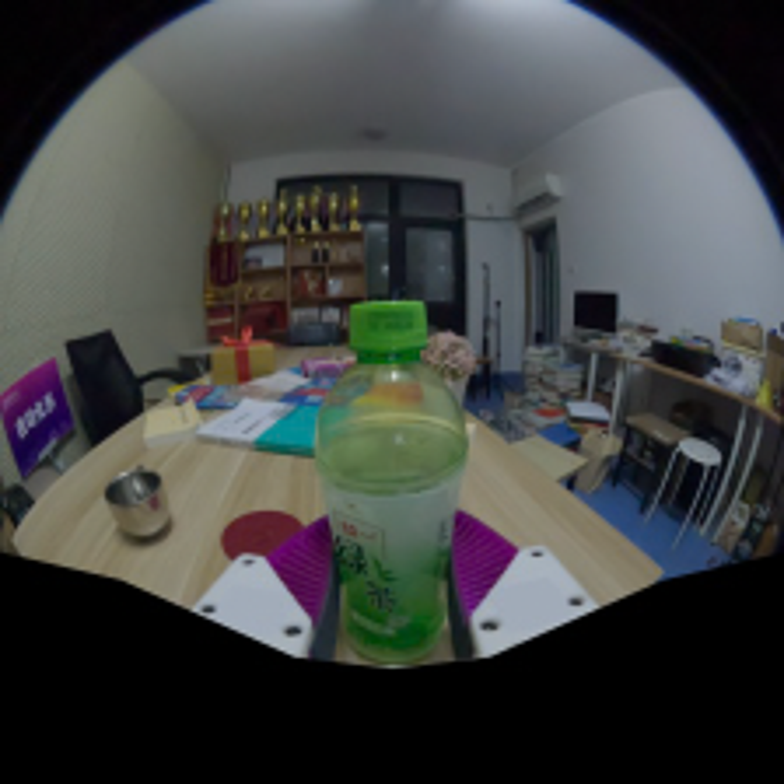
[request] Please work out how wide the green cap is. Use centimeters. Use a full sentence.
[reply] Measured across, the green cap comes to 2.4 cm.
[request] How far from the bottle at (393, 491) is the red round coaster at (264, 537)? Use centimeters. Use a full sentence.
[reply] distance from the red round coaster to the bottle is roughly 23.3 cm
[request] Give me the depth of the yellow box. Use centimeters. Use a full sentence.
[reply] The yellow box sits 80.4 cm from the camera.
[request] What's the length of the vector from the dark doorway at (428, 267) to the monitor at (600, 313)? Use centimeters. Use a full sentence.
[reply] Taking depth into account, the dark doorway and the monitor are 202.4 cm apart.
